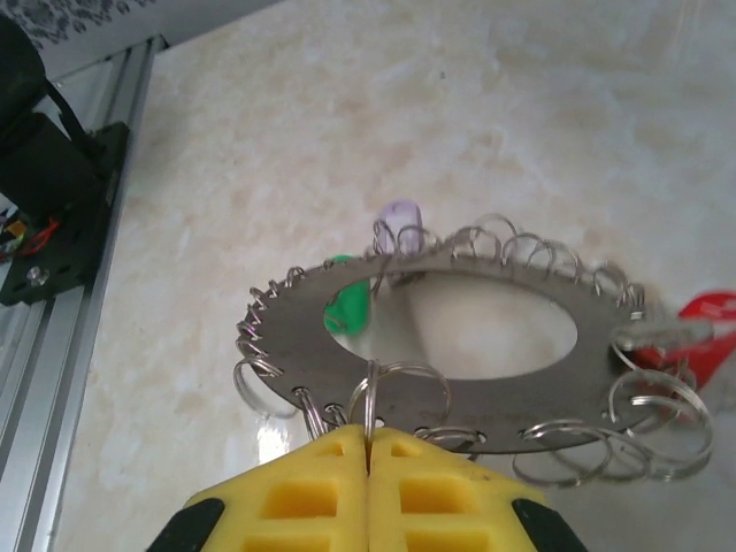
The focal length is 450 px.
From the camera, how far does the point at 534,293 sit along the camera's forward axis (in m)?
0.203

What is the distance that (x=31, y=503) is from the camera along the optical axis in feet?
0.702

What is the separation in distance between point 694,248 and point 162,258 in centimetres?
29.4

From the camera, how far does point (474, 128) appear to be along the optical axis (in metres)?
0.283

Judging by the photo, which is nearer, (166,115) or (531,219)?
(531,219)

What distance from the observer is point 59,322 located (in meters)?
0.289

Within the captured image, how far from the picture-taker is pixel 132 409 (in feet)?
0.749

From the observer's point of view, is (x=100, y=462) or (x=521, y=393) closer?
(x=521, y=393)

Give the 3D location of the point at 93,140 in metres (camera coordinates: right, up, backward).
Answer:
(-0.239, 0.122, -0.390)

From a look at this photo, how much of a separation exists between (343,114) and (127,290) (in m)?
0.193

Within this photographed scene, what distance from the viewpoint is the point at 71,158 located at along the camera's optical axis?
32.9 cm

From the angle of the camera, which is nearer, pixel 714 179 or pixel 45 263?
pixel 714 179

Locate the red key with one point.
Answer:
(711, 316)

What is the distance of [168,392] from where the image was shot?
0.750 ft

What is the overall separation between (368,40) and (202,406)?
33.3 centimetres

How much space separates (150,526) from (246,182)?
216 millimetres

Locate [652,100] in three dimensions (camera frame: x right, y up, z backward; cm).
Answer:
(16.1, 10.2, -25.3)

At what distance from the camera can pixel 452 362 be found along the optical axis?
7.67 inches

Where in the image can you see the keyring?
(460,388)
